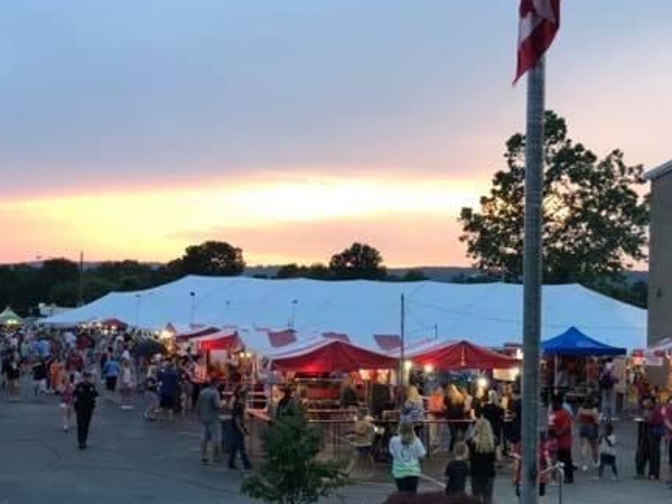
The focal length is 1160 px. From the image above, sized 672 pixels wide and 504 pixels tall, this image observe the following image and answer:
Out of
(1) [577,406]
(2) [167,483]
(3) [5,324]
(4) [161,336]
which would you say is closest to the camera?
(2) [167,483]

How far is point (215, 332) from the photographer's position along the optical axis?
122ft

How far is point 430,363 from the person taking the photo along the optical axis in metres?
24.4

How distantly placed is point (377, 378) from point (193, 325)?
1581cm

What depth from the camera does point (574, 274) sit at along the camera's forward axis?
70.2 metres

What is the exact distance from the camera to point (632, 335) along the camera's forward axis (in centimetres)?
3693

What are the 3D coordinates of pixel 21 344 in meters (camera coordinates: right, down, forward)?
(-14.02, 4.15, 51.88)

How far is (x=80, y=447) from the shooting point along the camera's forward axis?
23.0 meters

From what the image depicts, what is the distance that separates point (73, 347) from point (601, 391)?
25.1m

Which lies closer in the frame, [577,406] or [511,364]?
[511,364]

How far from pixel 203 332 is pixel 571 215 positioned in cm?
3785

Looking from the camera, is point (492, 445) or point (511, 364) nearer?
point (492, 445)

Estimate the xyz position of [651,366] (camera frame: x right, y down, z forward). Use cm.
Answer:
(1068, 388, 3873)

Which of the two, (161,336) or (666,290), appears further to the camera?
(161,336)

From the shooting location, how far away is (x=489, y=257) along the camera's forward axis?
70.5 meters

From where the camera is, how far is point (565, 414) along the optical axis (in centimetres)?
1978

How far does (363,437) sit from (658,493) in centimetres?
657

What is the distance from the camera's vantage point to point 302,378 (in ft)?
93.6

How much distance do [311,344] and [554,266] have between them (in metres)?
48.0

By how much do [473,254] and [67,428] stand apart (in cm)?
4729

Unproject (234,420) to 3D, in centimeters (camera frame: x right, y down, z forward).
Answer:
(-185, 308, 2100)

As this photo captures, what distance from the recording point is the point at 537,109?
8.87 m

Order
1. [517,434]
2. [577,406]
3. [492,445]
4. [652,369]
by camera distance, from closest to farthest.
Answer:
[492,445]
[517,434]
[577,406]
[652,369]
